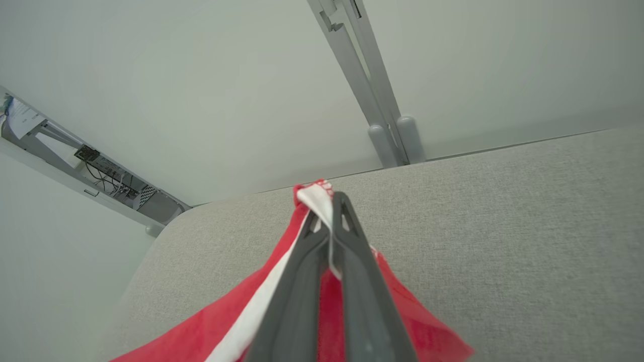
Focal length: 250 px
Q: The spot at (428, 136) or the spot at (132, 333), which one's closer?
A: The spot at (132, 333).
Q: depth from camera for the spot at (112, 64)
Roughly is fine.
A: 22 inches.
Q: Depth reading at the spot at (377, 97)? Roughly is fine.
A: 21 inches.
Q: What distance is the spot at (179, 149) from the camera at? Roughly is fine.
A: 31 inches.
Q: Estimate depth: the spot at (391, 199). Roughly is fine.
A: 12 inches.
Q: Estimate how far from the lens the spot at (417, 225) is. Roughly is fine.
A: 10 inches.
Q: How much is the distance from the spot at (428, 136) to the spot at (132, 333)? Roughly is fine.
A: 26 inches.
